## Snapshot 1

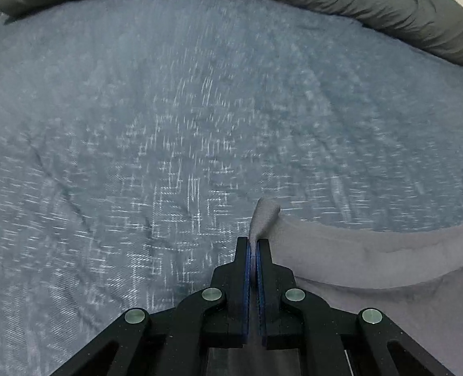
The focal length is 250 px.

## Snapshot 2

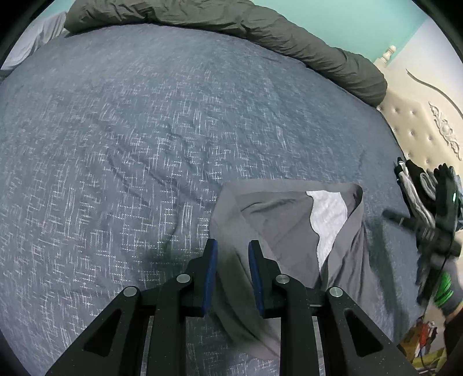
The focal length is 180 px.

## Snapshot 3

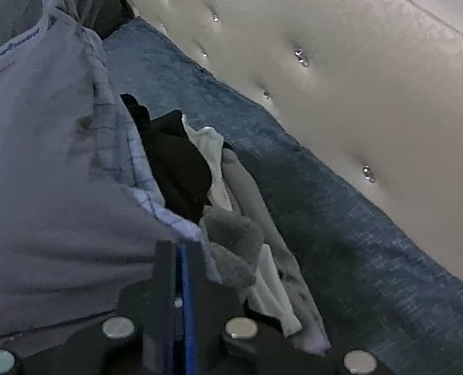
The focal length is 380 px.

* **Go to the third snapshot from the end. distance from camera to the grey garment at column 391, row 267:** 14.4 cm
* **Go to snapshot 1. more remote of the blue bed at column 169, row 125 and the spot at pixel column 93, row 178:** The blue bed at column 169, row 125
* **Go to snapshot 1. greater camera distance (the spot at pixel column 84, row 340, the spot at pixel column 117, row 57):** The spot at pixel column 117, row 57
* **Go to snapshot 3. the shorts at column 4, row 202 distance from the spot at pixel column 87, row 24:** 84.3 cm
